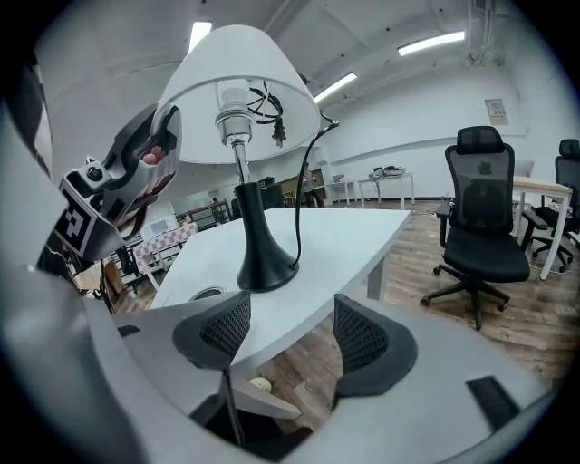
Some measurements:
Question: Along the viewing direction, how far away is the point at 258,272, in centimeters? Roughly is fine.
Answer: 19

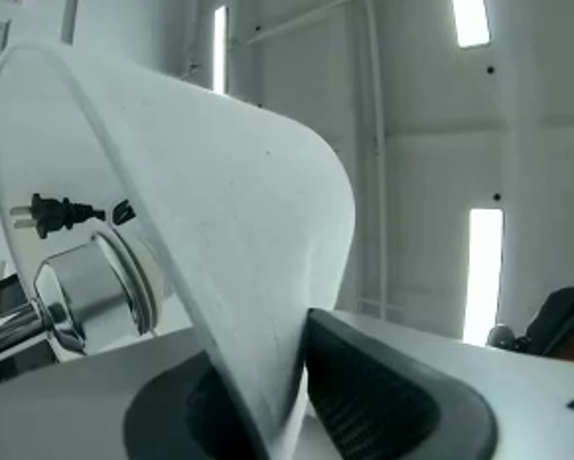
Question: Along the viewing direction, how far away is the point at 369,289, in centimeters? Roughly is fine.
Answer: 308

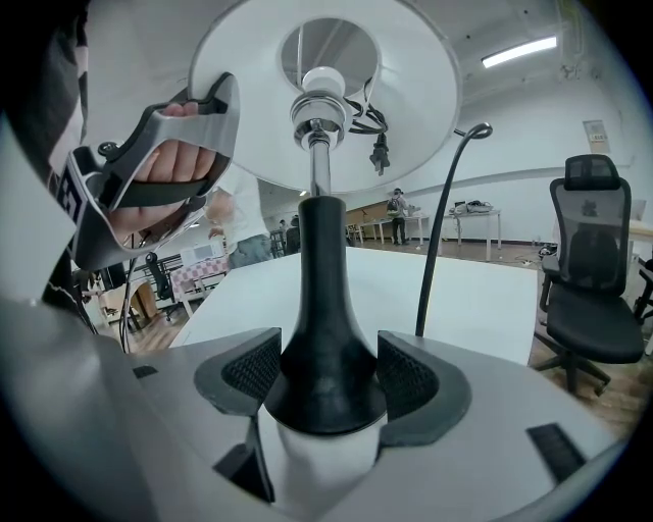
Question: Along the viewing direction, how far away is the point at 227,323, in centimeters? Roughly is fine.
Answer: 24

